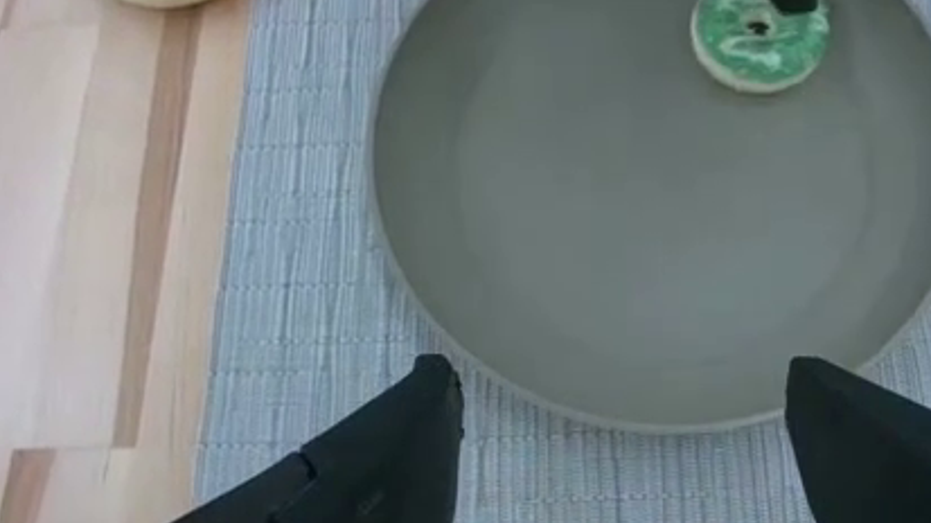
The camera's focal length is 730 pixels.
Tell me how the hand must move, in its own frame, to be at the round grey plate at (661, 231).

Move the gripper 25 mm right, 24 mm down and 144 mm forward.

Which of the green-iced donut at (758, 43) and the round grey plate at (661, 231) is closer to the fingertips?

The round grey plate is the closer one.

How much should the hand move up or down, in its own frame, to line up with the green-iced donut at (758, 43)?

In the gripper's own frame, the vertical correction needed to align with the green-iced donut at (758, 43) is 37 mm up.

